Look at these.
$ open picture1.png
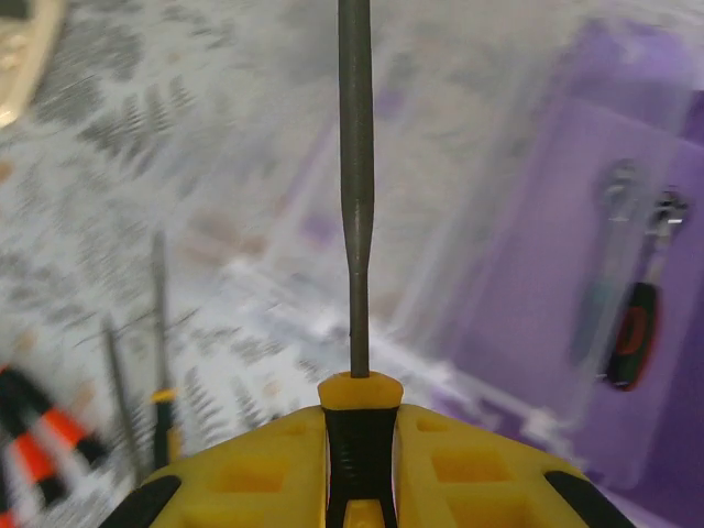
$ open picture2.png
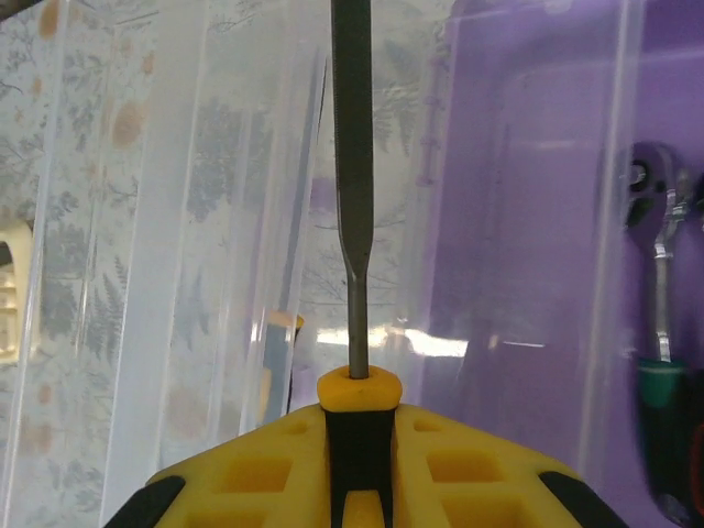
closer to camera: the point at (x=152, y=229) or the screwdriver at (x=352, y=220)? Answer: the screwdriver at (x=352, y=220)
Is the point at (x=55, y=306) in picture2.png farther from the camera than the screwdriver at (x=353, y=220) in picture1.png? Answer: yes
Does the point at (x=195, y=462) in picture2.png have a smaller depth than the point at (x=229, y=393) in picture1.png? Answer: yes
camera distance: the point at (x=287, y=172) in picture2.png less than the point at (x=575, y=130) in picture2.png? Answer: no
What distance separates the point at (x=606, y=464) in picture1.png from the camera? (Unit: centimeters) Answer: 26.2 cm
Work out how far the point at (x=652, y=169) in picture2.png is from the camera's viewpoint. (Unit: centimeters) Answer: 18.4 cm
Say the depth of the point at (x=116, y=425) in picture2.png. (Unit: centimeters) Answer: 33.8 cm
